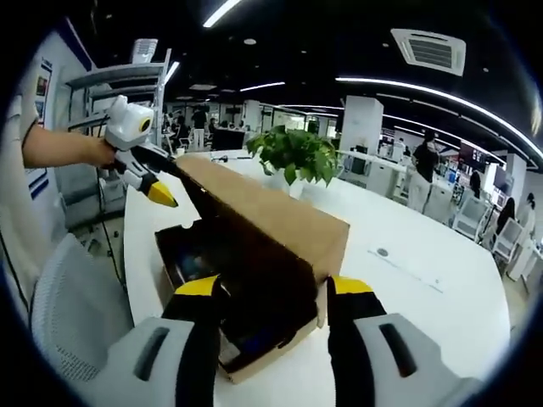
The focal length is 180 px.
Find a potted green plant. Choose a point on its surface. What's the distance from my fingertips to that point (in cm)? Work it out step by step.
Where the fingertips would meet: pixel (287, 273), depth ~ 12.8 cm
Potted green plant: pixel (294, 156), depth ~ 63.5 cm
Forward = object depth - fingertip depth = 63.5 - 12.8 = 50.7 cm
Right of the fingertips ~ 7.0 cm
Down from the fingertips ~ -21.6 cm
Total distance = sqrt(forward**2 + right**2 + down**2) = sqrt(50.7**2 + 7.0**2 + (-21.6)**2) = 55.6 cm
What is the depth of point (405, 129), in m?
4.705
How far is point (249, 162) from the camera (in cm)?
132.5
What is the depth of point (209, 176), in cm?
19.0
